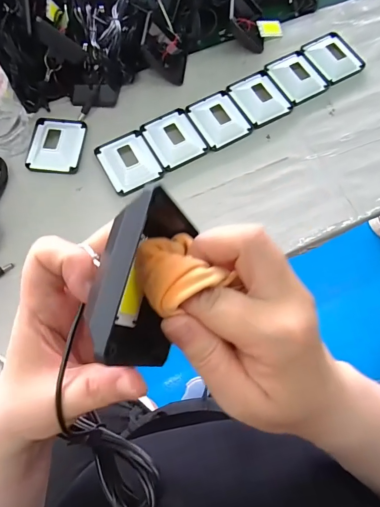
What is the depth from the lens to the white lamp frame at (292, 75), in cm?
48.5
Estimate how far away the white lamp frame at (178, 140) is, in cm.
45.0
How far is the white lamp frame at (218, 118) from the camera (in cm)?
46.1
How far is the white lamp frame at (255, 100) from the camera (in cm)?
47.3
